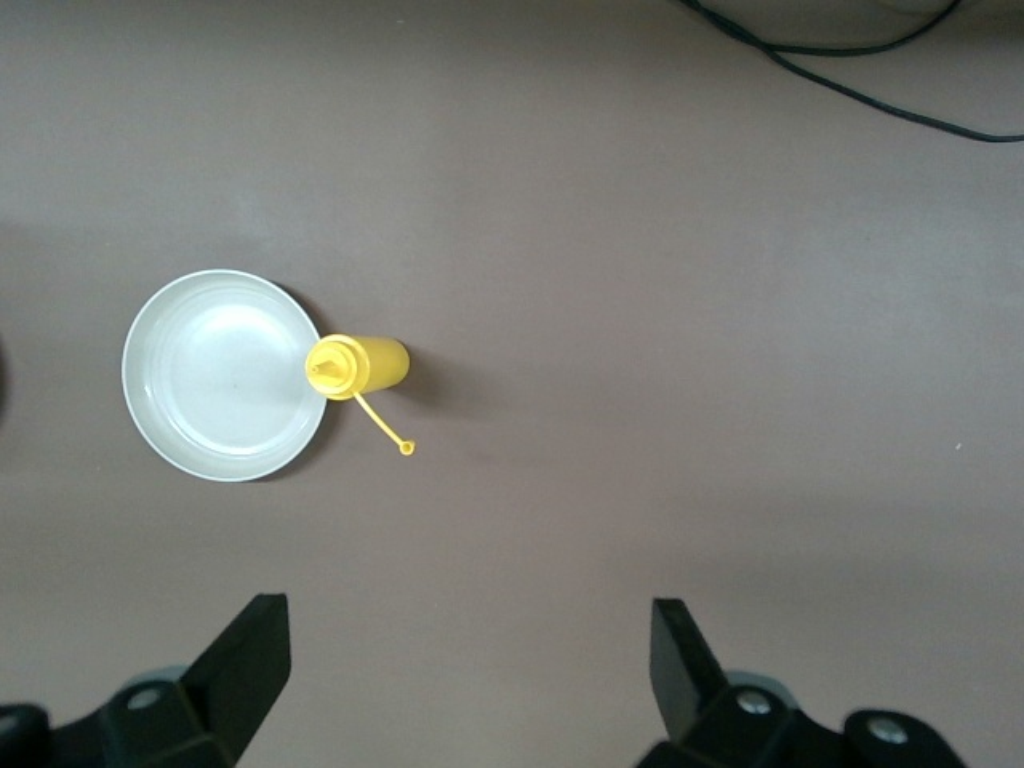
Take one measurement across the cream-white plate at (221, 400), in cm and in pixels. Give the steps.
Actual span ≈ 19.7 cm
Opposite edges: (209, 270), (234, 480)
Span in the image = √((234 − 209)² + (480 − 270)²) = 211 px
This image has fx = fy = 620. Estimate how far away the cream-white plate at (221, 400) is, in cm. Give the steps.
Depth = focal length × actual span / span in the image = 620 × 19.7 / 211 = 57.9 cm
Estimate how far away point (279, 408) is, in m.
0.59
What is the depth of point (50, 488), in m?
0.62
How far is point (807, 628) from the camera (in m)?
0.59
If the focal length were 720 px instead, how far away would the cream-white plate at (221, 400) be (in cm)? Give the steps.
Depth = focal length × actual span / span in the image = 720 × 19.7 / 211 = 67.2 cm
